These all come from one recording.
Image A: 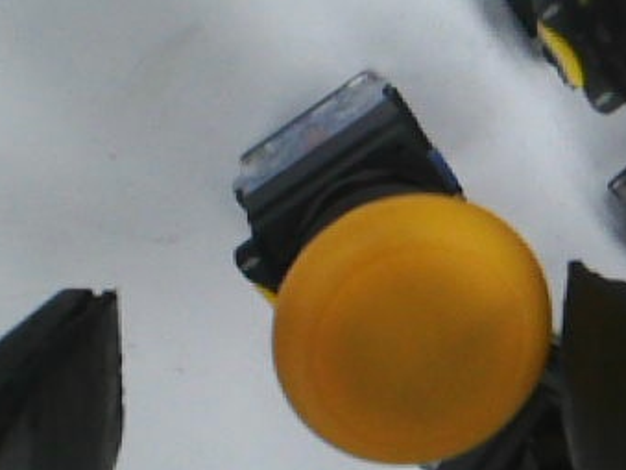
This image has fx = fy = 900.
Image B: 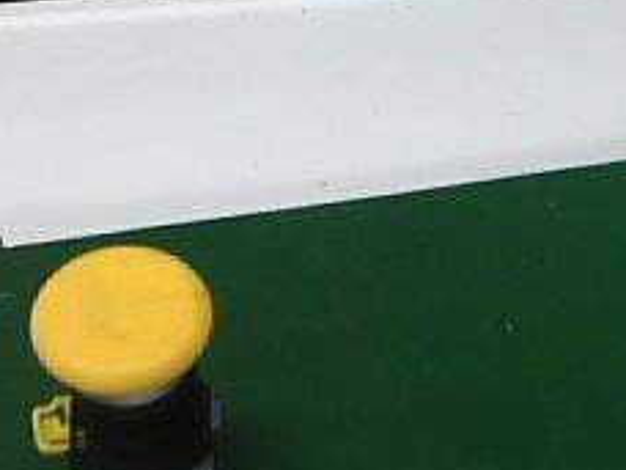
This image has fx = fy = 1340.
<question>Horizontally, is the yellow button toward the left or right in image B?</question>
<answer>left</answer>
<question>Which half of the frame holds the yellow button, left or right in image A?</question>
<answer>right</answer>
